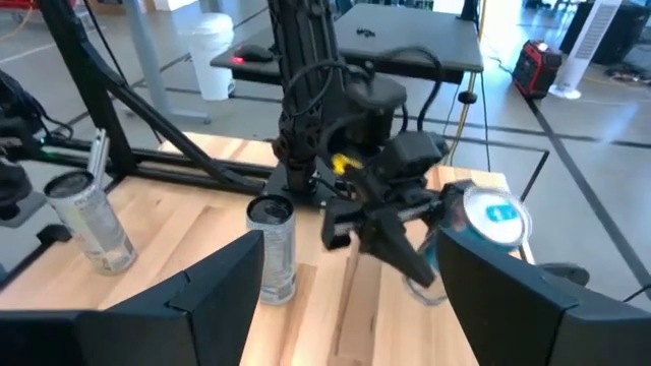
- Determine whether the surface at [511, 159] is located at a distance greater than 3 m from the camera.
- nope
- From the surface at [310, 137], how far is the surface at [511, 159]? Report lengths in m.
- about 2.210 m
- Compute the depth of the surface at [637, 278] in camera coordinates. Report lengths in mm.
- about 1515 mm
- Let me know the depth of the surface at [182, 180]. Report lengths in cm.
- about 64.8 cm
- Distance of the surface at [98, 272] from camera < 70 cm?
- yep
